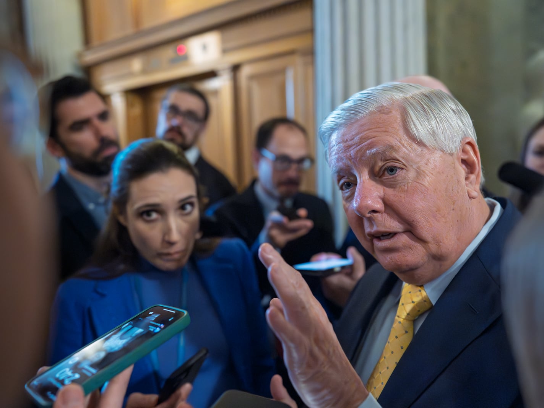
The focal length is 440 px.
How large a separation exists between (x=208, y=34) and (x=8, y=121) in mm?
4280

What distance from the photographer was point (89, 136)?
83.0 inches

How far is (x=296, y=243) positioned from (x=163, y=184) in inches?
27.1

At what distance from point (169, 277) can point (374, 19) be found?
7.59 feet

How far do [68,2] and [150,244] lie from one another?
17.9ft

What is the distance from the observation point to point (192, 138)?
9.40ft

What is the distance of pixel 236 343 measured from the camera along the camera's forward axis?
4.36 feet

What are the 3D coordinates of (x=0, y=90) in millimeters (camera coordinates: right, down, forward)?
(-202, -85, 331)

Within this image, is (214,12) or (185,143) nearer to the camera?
(185,143)

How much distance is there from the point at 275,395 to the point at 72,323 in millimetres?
581

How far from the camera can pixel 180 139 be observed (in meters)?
2.82

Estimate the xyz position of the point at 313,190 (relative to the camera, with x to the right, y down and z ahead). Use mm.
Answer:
(348, -116, 3675)

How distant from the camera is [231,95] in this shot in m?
4.34

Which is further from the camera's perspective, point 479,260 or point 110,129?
point 110,129

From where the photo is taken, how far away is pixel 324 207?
2656 millimetres

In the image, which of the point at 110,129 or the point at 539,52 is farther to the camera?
the point at 539,52

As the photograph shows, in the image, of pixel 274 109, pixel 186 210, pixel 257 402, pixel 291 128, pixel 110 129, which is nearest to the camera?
pixel 257 402

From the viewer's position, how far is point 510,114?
112 inches

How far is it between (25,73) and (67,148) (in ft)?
6.22

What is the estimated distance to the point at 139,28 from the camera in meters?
5.10

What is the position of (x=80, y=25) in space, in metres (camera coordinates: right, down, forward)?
(-2.44, -2.27, 5.64)

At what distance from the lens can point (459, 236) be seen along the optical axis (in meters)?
1.01

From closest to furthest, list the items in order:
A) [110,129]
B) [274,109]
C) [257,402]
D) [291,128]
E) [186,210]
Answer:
[257,402] < [186,210] < [110,129] < [291,128] < [274,109]
